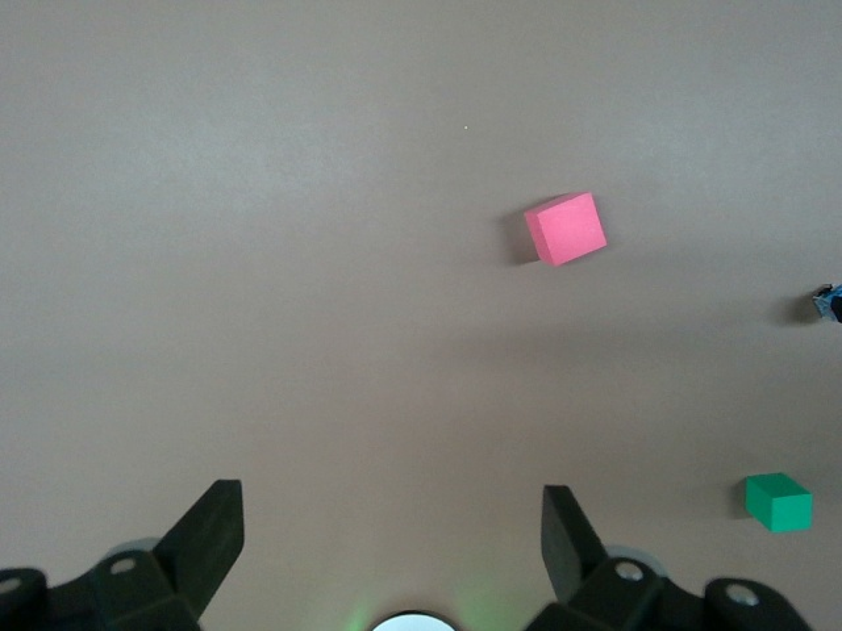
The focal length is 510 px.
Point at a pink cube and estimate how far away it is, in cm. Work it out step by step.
Pixel: (566, 229)
Endpoints: (555, 198), (577, 256)
Apparent size = sqrt((577 - 555)^2 + (256 - 198)^2) = 62 px
Physical size: about 6.4 cm
Distance = focal length * physical size / apparent size = 510 * 6.4 / 62 = 52.6 cm
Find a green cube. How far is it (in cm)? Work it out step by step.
Pixel: (779, 500)
Endpoints: (778, 473), (778, 531)
Apparent size = 531 - 473 = 58 px
Physical size: about 7.3 cm
Distance = focal length * physical size / apparent size = 510 * 7.3 / 58 = 64.2 cm
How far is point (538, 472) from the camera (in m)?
0.658
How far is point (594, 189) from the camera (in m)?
0.579
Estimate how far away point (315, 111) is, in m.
0.552
